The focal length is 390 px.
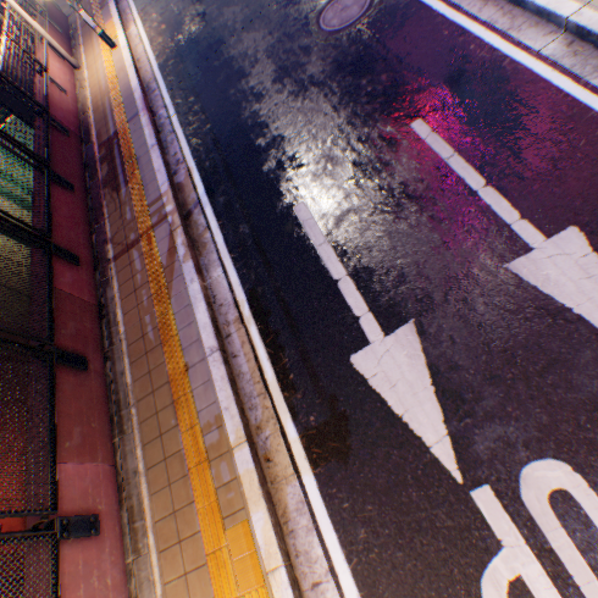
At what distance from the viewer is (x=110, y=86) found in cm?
1101

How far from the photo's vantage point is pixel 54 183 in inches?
321

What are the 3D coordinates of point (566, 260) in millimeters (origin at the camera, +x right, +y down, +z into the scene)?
(2857, -410, 4255)

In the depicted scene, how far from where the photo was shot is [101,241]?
26.4 feet

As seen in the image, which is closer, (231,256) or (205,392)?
(205,392)

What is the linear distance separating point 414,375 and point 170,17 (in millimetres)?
12680

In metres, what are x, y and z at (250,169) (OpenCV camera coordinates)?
(-0.90, -2.39, 7.18)

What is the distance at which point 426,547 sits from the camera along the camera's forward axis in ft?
12.5

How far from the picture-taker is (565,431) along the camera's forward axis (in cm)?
370

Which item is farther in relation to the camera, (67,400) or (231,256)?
(231,256)

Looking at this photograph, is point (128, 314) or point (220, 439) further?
point (128, 314)

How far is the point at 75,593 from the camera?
4.19m

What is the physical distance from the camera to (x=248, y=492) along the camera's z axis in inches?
181

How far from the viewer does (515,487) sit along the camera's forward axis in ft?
12.1

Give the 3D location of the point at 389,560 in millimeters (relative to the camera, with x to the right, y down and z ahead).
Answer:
(898, 2605, 3901)

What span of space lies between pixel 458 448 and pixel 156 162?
7767 millimetres

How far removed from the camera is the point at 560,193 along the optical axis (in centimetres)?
455

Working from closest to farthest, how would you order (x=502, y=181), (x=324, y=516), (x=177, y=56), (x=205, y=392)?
(x=324, y=516) < (x=502, y=181) < (x=205, y=392) < (x=177, y=56)

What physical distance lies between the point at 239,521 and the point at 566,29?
7.48 metres

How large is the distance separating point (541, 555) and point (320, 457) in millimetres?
2215

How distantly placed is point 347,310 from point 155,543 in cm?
383

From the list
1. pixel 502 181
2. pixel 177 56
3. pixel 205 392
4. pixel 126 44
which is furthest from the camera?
pixel 126 44

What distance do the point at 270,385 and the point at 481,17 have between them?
640 centimetres
